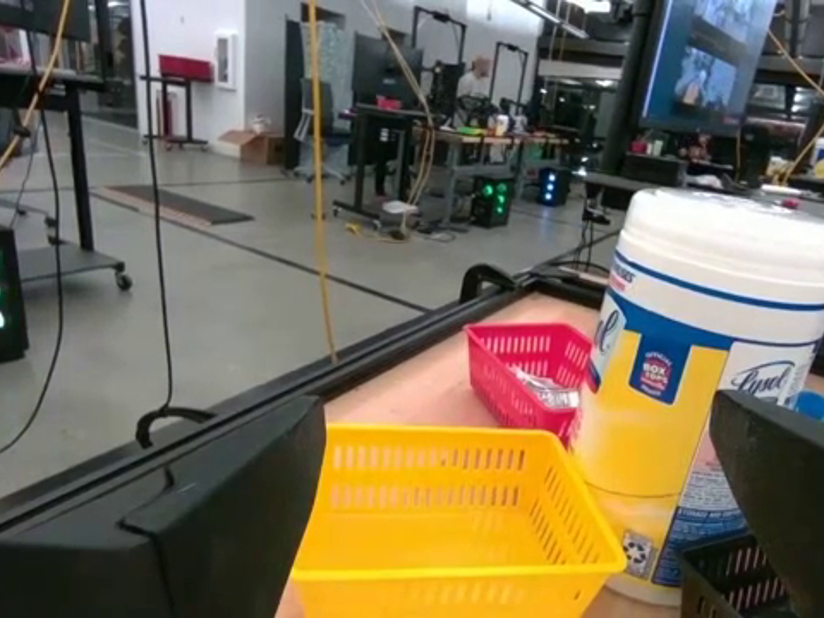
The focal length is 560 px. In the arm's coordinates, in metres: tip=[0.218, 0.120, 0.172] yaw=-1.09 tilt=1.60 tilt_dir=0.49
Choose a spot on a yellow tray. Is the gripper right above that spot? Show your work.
Yellow tray: pixel (460, 531)
Going straight down, the gripper lands: below the picture
Error right in the picture ~ 0.011 m
Error up in the picture ~ 0.177 m
Picture right, in the arm's axes = (cos(yaw), sin(yaw)) = (cos(-1.09), sin(-1.09)) = (0.462, -0.887)
Picture up, in the arm's axes = (-sin(yaw), cos(yaw)) = (0.887, 0.462)
Move = error right * picture right + error up * picture up = 0.011 * (0.462, -0.887) + 0.177 * (0.887, 0.462) = (0.162, 0.072) m
New position = tip + move = (0.218, 0.120) + (0.162, 0.072) = (0.380, 0.192) m
Distance to move = sqrt(0.162**2 + 0.072**2) = 0.177 m
Lined up (within 0.02 m)? 0.177 >= 0.02, so no
